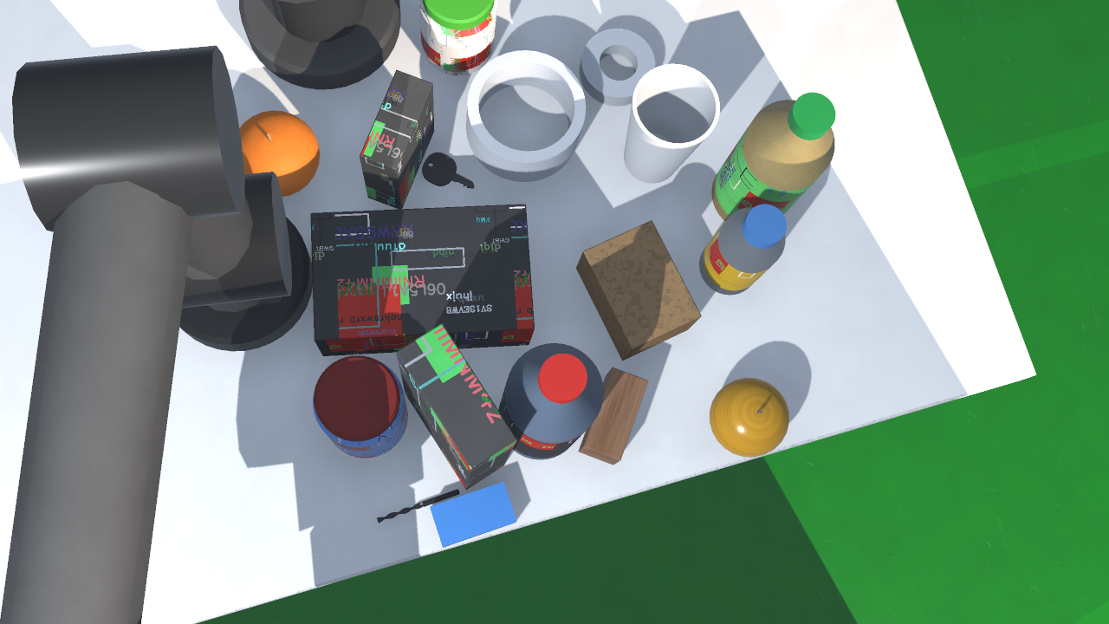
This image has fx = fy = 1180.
So which is further, pixel x=573, y=540 or the box at pixel x=398, y=139? -> Pixel x=573, y=540
What's the camera depth reading for the bottle at pixel x=743, y=249 (inches)? -> 34.2in
When you look at this picture and think about how far things are from the camera, which would you say is nearer, pixel x=82, y=617 or pixel x=832, y=182? -> Pixel x=82, y=617
Depth of pixel x=777, y=249 from the viewer (inches)? -> 34.4in
Could you estimate how much farther pixel x=1009, y=249 is from the camera than pixel x=487, y=219 (inches)? -> 30.2in
